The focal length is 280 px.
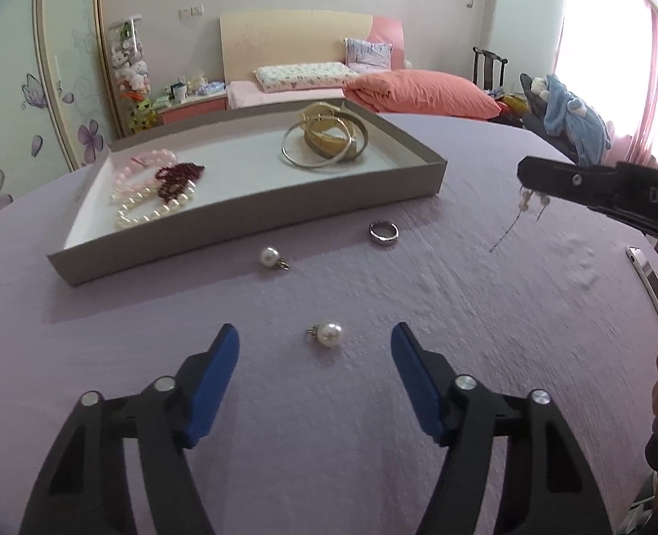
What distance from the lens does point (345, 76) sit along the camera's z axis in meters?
1.49

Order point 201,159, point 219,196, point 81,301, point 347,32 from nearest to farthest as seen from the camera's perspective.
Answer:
point 81,301
point 219,196
point 201,159
point 347,32

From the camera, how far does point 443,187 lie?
0.25m

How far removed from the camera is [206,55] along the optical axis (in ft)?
4.64

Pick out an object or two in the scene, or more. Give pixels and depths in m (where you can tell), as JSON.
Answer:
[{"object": "shallow grey cardboard tray", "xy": [236, 231], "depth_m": 0.178}, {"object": "white pearl pendant", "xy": [270, 257], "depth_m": 0.168}, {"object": "silver ring", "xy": [383, 231]}]

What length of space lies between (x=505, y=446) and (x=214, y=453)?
144 millimetres

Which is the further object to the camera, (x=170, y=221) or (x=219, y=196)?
(x=219, y=196)

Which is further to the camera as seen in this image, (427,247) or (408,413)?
(427,247)

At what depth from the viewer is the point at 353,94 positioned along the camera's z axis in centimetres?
130.2

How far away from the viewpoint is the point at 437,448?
0.343 ft

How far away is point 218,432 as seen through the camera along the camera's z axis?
105 millimetres

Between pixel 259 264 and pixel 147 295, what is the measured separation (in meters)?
0.08

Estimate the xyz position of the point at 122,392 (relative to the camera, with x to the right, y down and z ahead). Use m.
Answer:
(-0.109, 0.068, 0.107)

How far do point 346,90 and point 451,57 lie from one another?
1.72 meters

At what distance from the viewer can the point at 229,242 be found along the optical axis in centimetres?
18.4

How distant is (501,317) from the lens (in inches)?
6.07

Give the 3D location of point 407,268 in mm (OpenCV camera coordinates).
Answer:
(51, 1, 177)

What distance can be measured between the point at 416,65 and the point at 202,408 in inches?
112.09
